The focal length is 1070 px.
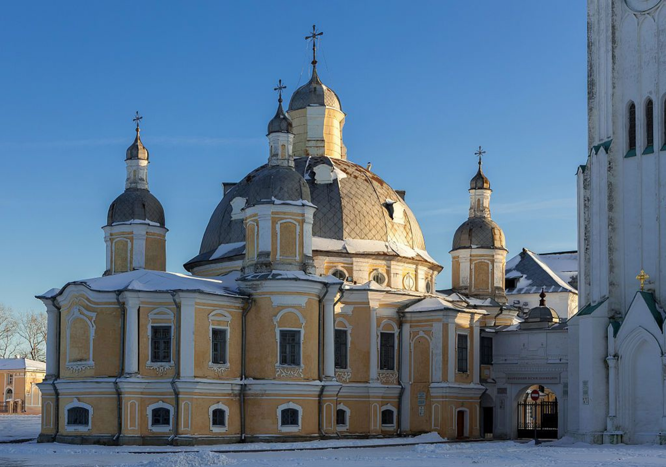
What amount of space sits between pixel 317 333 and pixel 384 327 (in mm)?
6213

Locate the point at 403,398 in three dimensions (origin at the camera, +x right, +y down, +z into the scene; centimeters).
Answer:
(297, 693, 4494)

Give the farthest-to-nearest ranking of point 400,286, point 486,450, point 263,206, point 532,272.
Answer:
point 532,272 > point 400,286 > point 263,206 > point 486,450

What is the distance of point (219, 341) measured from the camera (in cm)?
3797

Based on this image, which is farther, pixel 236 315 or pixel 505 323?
pixel 505 323

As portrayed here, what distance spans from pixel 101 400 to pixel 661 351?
62.1ft

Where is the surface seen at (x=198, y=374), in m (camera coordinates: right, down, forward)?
(-4.66, 4.86, 37.06)

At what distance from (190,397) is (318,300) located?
6.11m

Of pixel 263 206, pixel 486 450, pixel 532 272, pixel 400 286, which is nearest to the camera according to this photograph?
pixel 486 450

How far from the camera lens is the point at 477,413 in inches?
1818

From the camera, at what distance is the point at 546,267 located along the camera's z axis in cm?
6806

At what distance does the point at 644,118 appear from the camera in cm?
3734

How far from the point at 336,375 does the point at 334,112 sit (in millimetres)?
13682

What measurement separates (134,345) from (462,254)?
71.0ft

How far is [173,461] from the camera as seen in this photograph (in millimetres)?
25594

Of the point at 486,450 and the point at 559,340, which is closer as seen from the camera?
the point at 486,450

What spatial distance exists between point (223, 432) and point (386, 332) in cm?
1013

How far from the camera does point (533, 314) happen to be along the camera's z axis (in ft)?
163

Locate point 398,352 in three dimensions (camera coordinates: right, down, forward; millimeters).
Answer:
(2769, 5008, 45281)

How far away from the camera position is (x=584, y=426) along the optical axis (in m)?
36.5

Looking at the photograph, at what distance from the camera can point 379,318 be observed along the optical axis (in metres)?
44.7

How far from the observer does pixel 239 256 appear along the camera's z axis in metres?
44.3

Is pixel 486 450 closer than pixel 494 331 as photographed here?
Yes
